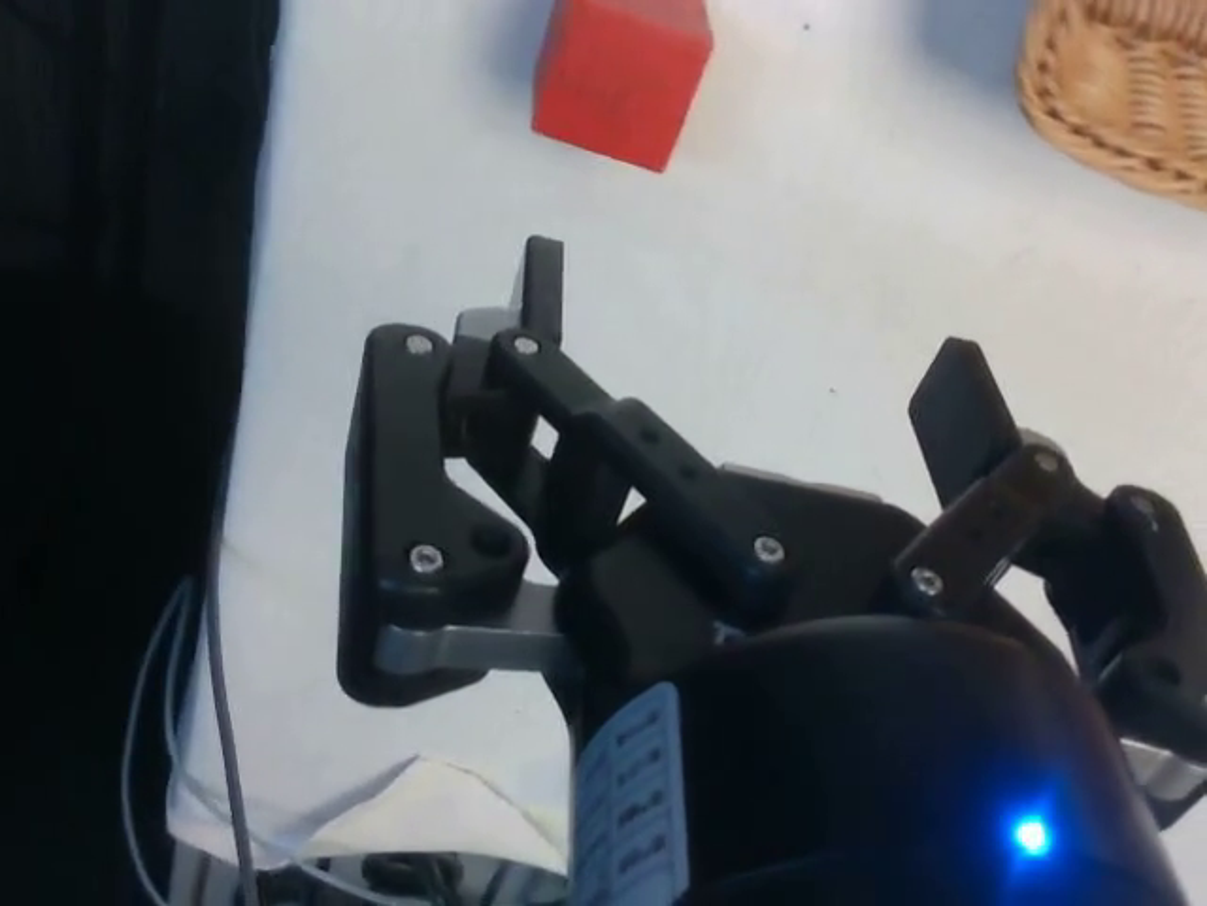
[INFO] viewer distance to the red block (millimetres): 385
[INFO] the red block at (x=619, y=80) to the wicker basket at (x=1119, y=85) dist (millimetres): 177
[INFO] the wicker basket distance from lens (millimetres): 407
